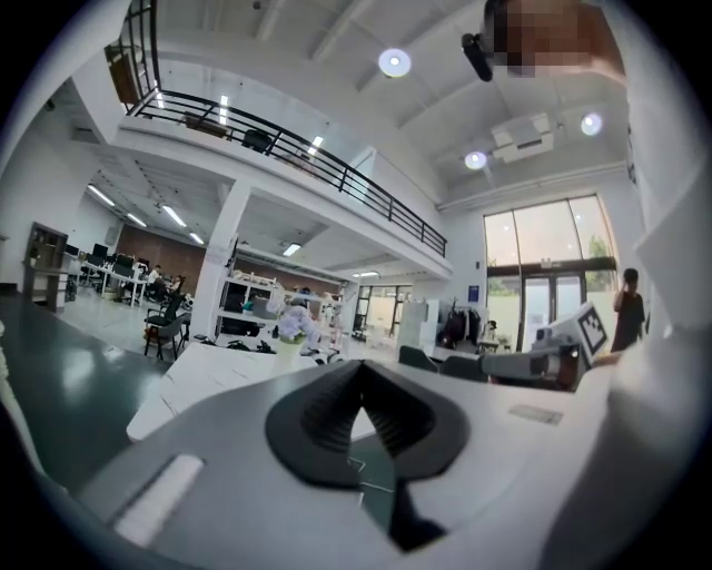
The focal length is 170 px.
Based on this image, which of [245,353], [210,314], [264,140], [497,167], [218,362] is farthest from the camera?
[497,167]

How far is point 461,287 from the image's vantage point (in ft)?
14.867

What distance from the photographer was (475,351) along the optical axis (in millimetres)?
3585

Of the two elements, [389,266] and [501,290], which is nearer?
[501,290]

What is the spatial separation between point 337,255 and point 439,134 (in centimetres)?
479.7

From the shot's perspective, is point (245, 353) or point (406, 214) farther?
point (406, 214)

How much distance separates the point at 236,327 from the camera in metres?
2.195

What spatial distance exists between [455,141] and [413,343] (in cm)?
618.8

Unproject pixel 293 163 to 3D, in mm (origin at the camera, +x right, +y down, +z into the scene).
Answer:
(-1041, -1875, 2277)

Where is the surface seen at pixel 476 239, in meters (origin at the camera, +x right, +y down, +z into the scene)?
(3.659, -1.234, 4.483)

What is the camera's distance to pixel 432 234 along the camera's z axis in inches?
187.12

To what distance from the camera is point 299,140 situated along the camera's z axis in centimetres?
230.1

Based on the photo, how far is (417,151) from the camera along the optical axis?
442.1 centimetres

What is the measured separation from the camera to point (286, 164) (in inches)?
89.64

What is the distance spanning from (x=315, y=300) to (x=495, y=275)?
15.878 ft

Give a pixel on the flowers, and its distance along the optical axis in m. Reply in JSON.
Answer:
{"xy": [295, 322], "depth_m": 0.446}

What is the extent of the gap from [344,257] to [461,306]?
3.874 meters

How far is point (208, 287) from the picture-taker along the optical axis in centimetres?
150.0
